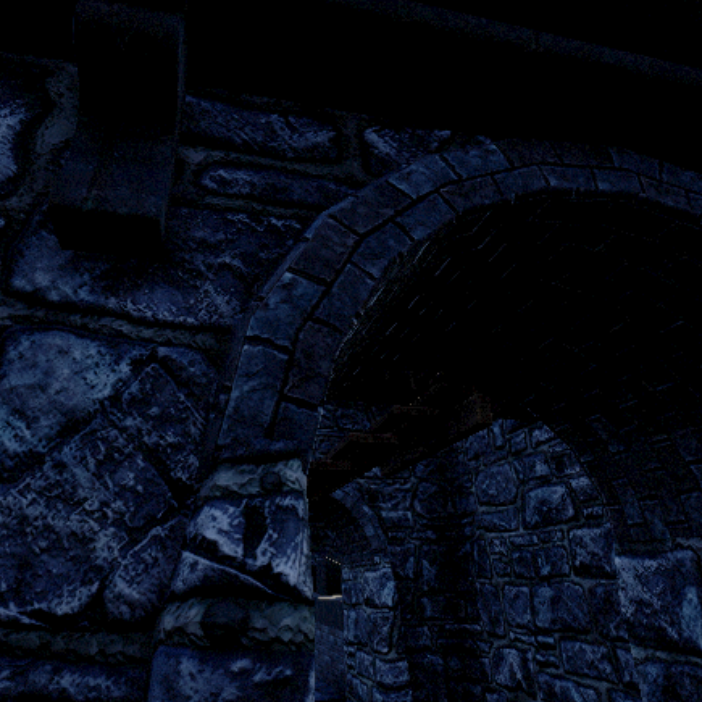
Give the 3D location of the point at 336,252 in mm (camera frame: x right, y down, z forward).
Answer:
(-56, -340, 1772)

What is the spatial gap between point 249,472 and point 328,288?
65cm

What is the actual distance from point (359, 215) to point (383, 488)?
8.61 meters

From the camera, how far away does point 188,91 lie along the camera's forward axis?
1.99 m

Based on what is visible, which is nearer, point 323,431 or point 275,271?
point 275,271

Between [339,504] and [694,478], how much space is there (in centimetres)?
693

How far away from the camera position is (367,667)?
29.7ft

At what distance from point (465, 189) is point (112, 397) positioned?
1507 millimetres

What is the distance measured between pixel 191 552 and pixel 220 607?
0.54 ft

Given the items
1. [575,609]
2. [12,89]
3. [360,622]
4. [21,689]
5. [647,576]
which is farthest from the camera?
[360,622]

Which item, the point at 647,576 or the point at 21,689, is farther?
the point at 647,576

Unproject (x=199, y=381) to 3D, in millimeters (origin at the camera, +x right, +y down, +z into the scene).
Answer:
(-467, 92, 1549)

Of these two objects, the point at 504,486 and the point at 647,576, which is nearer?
the point at 647,576

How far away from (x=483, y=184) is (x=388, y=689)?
8.69 m

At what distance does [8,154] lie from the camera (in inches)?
65.7

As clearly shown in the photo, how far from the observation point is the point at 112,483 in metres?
1.37

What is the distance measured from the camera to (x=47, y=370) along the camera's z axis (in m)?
1.44

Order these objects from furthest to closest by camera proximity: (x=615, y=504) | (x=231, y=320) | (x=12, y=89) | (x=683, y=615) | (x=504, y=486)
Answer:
(x=504, y=486)
(x=615, y=504)
(x=683, y=615)
(x=12, y=89)
(x=231, y=320)

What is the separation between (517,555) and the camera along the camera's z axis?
7.93 m

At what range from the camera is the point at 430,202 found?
78.2 inches

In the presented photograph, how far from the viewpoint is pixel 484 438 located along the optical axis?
9.05 metres

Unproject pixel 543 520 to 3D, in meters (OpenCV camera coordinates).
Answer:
(2.65, 2.36, 7.43)

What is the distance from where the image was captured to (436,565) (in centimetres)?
958
